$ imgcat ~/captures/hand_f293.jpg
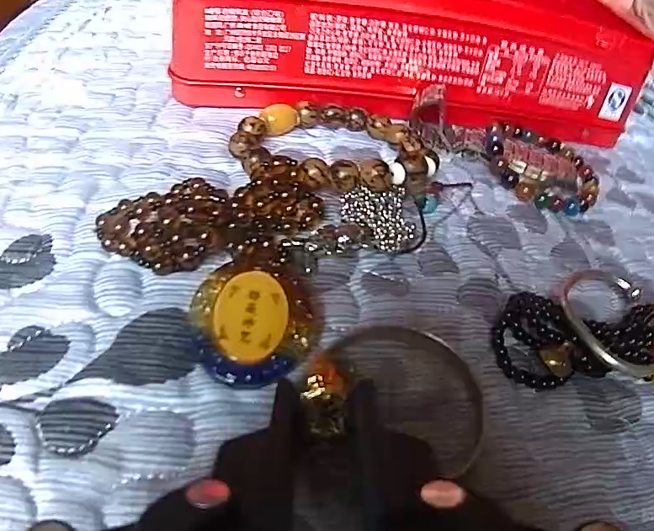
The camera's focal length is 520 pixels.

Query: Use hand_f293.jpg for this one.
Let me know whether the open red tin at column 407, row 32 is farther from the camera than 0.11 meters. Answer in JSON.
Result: {"answer": true}
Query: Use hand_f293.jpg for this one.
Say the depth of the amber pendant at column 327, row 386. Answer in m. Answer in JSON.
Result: {"answer_m": 0.127}
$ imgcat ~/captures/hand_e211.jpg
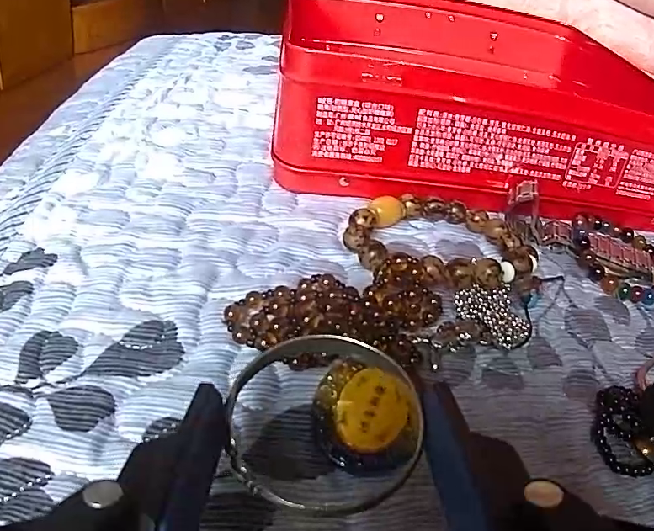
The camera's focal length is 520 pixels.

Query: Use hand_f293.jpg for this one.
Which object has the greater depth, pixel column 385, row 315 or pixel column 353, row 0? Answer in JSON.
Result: {"answer": "pixel column 353, row 0"}
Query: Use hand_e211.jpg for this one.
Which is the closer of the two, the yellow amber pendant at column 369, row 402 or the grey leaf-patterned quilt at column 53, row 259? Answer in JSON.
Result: {"answer": "yellow amber pendant"}
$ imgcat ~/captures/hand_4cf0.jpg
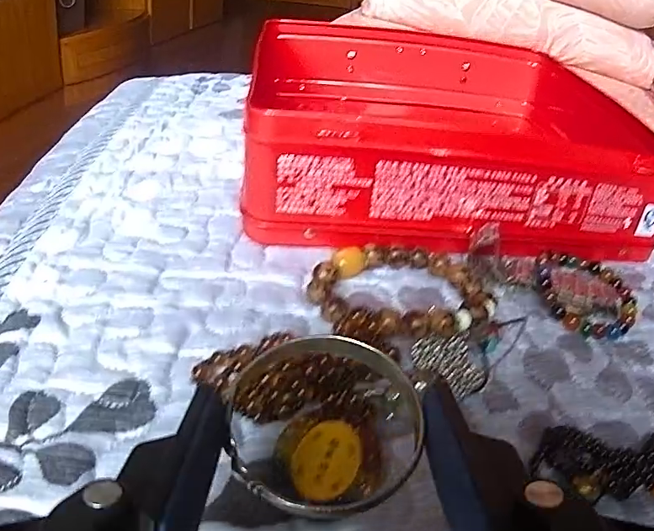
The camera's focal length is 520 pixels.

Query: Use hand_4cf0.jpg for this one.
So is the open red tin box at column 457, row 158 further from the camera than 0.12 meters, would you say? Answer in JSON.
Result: {"answer": true}
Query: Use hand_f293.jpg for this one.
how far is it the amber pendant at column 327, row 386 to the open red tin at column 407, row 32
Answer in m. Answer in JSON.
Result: {"answer_m": 0.153}
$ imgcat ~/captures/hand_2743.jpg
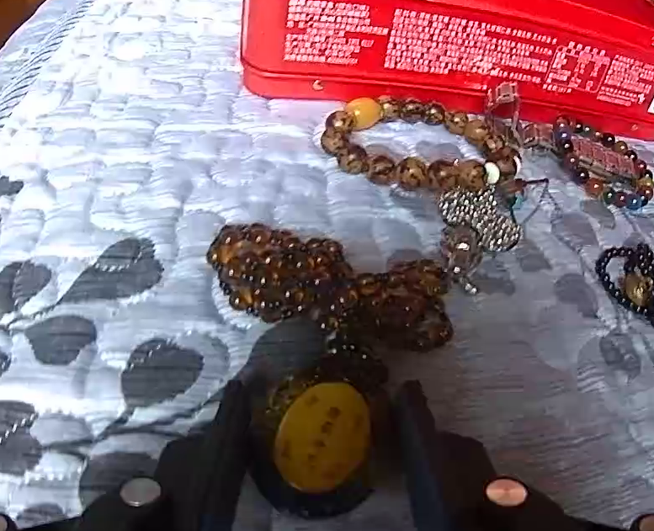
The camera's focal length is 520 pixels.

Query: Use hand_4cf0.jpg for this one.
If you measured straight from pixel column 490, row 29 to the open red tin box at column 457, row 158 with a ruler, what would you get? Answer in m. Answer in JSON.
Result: {"answer_m": 0.842}
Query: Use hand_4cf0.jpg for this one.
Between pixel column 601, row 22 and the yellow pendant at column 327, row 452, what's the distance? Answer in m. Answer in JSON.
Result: {"answer_m": 1.051}
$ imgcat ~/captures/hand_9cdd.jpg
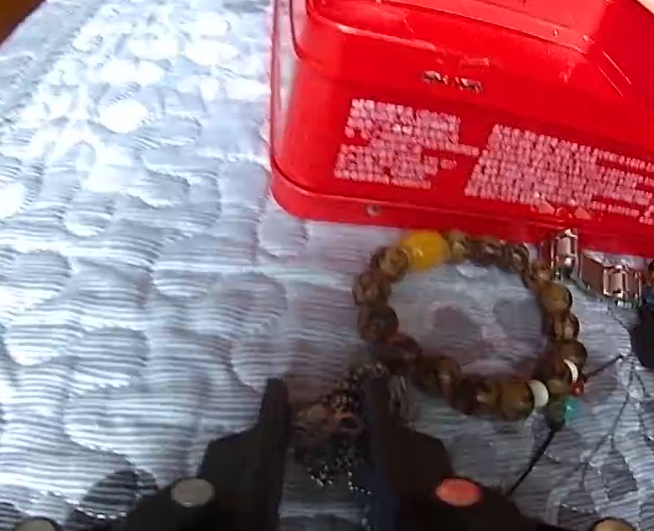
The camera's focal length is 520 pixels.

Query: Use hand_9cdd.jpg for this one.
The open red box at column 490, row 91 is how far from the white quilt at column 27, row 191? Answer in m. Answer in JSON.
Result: {"answer_m": 0.149}
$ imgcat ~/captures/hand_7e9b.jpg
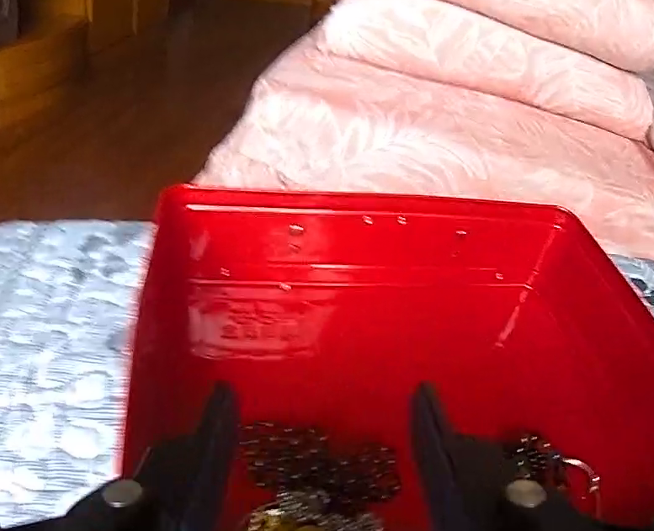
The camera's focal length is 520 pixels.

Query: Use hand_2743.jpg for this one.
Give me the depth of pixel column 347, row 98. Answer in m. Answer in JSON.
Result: {"answer_m": 0.223}
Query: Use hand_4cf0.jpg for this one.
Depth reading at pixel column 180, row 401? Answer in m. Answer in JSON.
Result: {"answer_m": 0.170}
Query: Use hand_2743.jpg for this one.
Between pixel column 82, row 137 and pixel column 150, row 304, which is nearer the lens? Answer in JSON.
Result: {"answer": "pixel column 150, row 304"}
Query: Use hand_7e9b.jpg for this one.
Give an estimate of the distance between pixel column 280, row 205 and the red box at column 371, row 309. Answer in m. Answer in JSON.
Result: {"answer_m": 0.083}
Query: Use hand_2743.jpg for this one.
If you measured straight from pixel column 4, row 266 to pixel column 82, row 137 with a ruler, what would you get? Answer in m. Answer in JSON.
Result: {"answer_m": 0.069}
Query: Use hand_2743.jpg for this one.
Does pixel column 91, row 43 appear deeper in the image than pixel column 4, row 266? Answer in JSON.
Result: {"answer": true}
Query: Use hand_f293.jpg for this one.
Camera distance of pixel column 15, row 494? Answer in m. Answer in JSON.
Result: {"answer_m": 0.096}
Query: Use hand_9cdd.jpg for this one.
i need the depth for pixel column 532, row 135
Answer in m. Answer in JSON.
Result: {"answer_m": 0.145}
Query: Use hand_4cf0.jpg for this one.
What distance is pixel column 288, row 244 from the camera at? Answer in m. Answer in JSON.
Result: {"answer_m": 0.249}
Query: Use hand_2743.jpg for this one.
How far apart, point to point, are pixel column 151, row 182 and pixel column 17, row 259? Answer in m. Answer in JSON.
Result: {"answer_m": 0.055}
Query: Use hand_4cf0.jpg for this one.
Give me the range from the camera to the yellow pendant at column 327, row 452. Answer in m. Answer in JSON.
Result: {"answer_m": 0.151}
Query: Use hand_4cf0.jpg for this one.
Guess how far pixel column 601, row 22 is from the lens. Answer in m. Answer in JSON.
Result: {"answer_m": 0.856}
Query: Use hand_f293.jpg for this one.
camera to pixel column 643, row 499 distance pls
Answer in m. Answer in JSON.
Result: {"answer_m": 0.115}
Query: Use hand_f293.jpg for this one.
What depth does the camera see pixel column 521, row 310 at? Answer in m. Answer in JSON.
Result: {"answer_m": 0.152}
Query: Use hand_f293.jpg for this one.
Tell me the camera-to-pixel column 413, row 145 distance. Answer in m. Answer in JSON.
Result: {"answer_m": 0.200}
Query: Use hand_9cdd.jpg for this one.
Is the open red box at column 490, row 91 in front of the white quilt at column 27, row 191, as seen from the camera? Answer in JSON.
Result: {"answer": true}
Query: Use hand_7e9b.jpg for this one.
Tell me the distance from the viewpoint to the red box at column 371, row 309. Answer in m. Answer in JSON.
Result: {"answer_m": 0.306}
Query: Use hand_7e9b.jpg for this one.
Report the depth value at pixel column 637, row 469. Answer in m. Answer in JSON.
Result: {"answer_m": 0.221}
